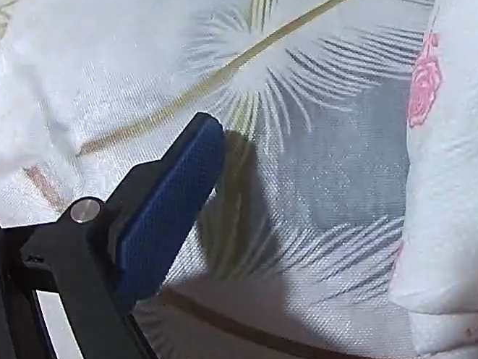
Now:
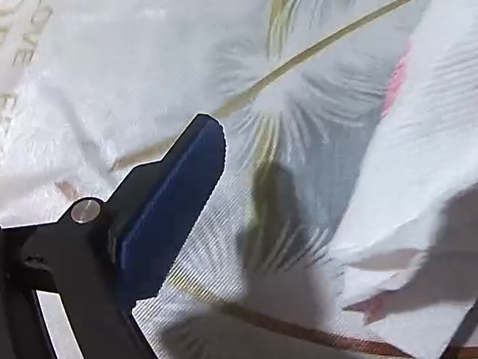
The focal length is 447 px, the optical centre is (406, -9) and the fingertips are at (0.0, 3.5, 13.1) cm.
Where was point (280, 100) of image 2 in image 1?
[260, 79]
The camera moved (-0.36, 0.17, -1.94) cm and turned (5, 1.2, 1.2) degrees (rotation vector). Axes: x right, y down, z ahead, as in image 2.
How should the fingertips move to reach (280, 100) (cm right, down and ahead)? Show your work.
Match in image 1: (260, 79)
Lens distortion: small
With the camera's turn undone = (260, 79) rotated by (-5, -1.2, -1.2) degrees = (249, 124)
Parallax in x = 249 − 280 = -31 px
Pixels from centre = 249 − 406 = -157 px
Depth = (focal length × move right − pixels from centre × move ahead) ÷ parallax = (447 × (-0.36) − (-157) × (-1.94)) ÷ (-31) = (-160.92 − 304.58) ÷ (-31) = -465.5 ÷ (-31) = 15.0 cm
Right of the camera ≈ -4.5 cm
Down from the camera ≈ 3.8 cm
From the fingertips = (right, down, depth) − fingertips = (-4.5, 3.8, 15.0) − (0.0, 3.5, 13.1) = (-4.5, 0.3, 1.9) cm
Between the fingers? no
